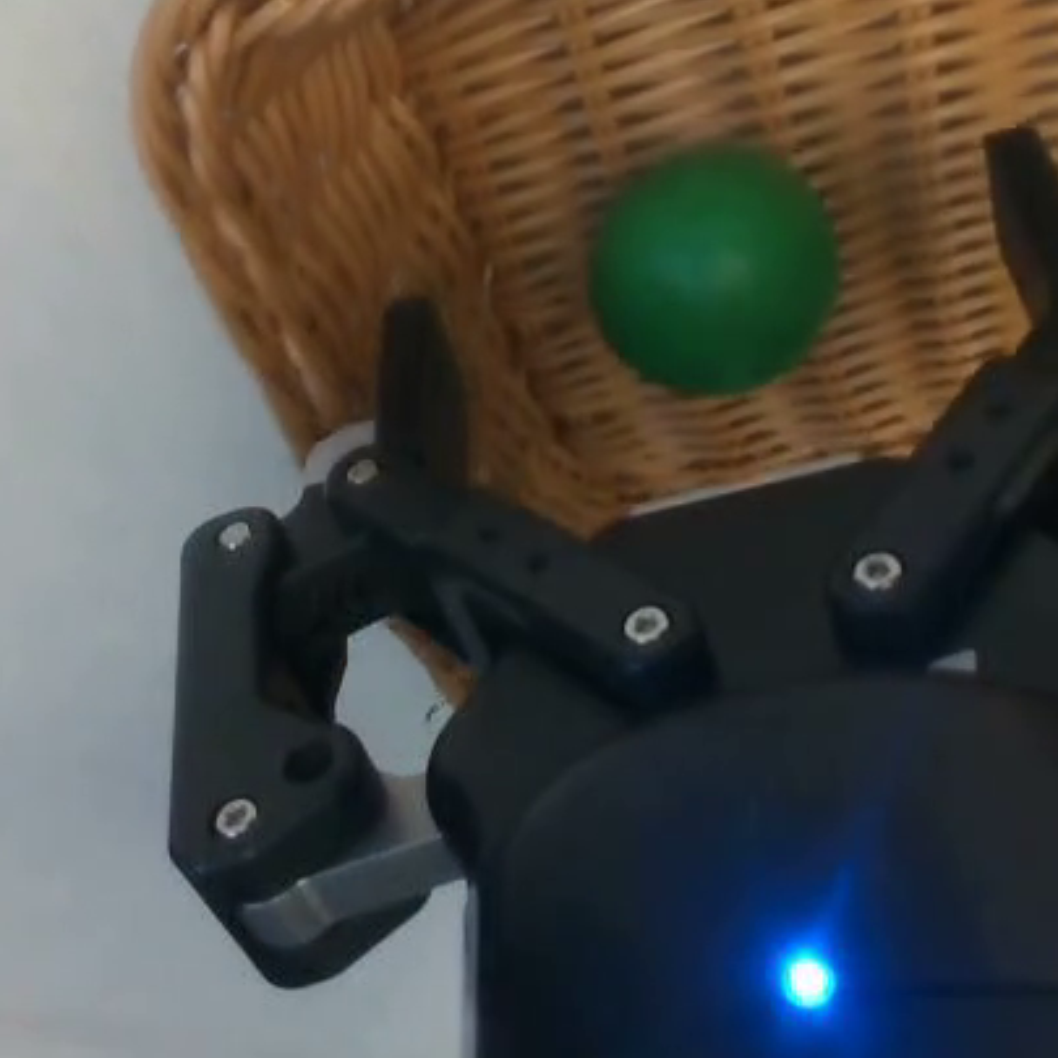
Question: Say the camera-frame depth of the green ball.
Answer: 25.8cm

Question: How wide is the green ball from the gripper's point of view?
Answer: 4.2cm

